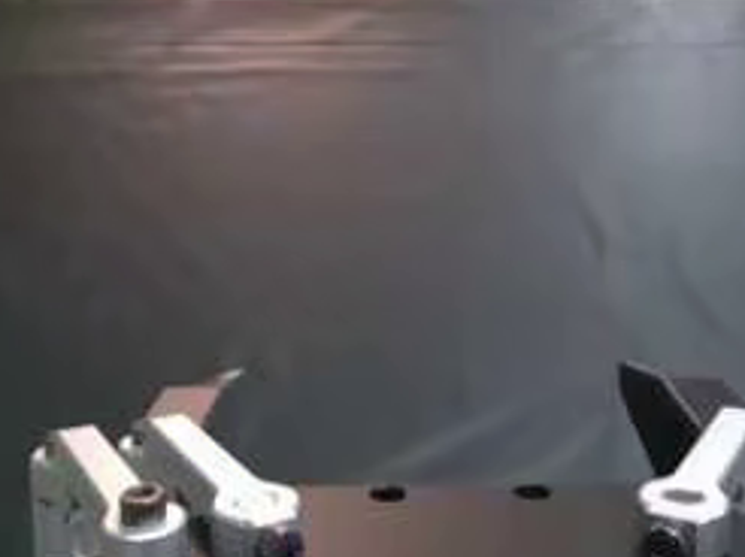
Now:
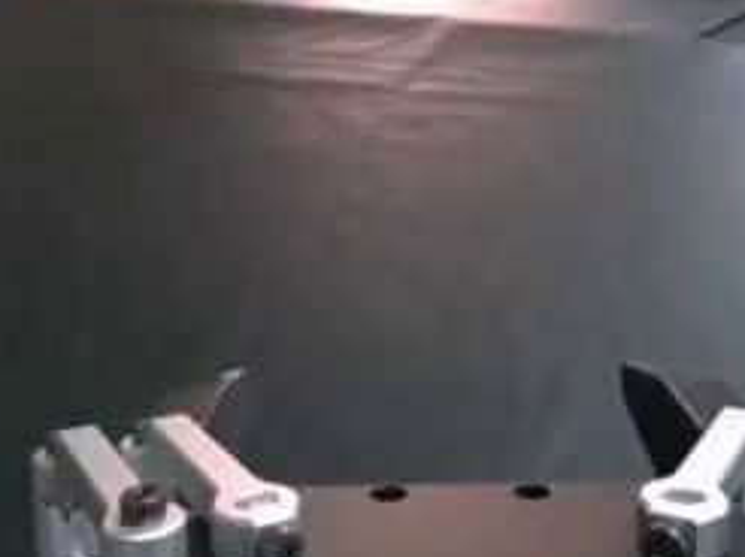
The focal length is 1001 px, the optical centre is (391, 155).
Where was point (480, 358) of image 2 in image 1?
[183, 345]
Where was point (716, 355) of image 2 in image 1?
[412, 314]
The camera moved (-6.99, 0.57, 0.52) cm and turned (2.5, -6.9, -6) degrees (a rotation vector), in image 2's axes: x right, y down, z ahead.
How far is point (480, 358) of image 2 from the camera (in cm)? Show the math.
Same point in image 1: (183, 345)
Lens distortion: small
Without the rotation = (183, 345) rotated by (-2.5, 6.9, 6) degrees = (284, 370)
Parallax in x = 284 - 480 = -196 px
Pixels from centre = 284 - 391 = -107 px
Depth = (focal length × move right - pixels from centre × move ahead) / parallax = (1001 × (-6.99) - (-107) × 0.52) / (-196) = (-6996.99 - (-55.64)) / (-196) = -6941.35 / (-196) = 35.4 cm
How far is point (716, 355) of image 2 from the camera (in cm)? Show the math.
Same point in image 1: (412, 314)
Lens distortion: small
Without the rotation = (412, 314) rotated by (-2.5, 6.9, 6) degrees = (515, 368)
Parallax in x = 515 - 716 = -201 px
Pixels from centre = 515 - 391 = 124 px
Depth = (focal length × move right - pixels from centre × move ahead) / parallax = (1001 × (-6.99) - 124 × 0.52) / (-201) = (-6996.99 - 64.48) / (-201) = -7061.47 / (-201) = 35.1 cm
